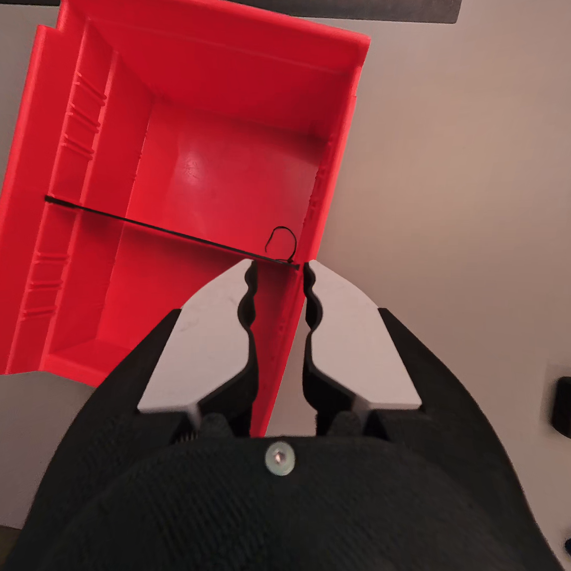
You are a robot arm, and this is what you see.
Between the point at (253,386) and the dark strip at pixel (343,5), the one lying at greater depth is the dark strip at pixel (343,5).
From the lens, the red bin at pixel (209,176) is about 0.261 metres away.
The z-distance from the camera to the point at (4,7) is 0.267 metres.
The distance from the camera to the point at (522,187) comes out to 0.247 metres.
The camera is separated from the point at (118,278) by 0.274 metres.
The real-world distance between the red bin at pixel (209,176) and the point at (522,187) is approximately 0.306 metres.
